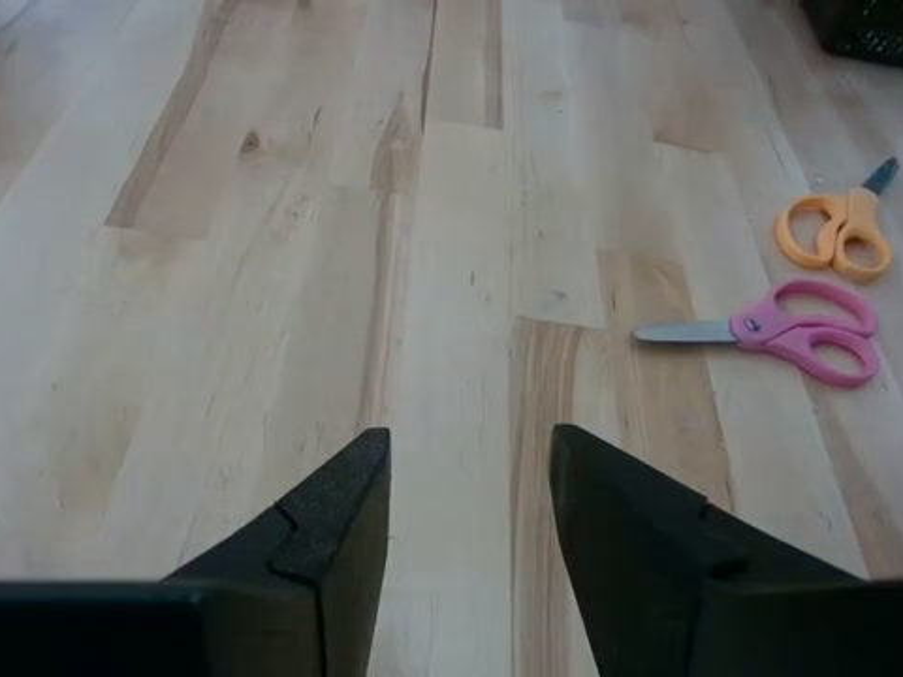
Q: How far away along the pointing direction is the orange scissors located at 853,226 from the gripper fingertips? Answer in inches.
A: 8.7 in
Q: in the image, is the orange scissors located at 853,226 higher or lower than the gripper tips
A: higher
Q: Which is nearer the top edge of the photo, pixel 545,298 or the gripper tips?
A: pixel 545,298
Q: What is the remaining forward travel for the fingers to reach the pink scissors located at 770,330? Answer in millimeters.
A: 154 mm
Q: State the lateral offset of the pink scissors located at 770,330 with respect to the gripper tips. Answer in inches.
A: 5.6 in to the right
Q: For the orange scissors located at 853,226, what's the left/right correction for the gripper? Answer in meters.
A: 0.216 m to the right
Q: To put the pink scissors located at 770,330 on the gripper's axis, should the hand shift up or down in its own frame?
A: down
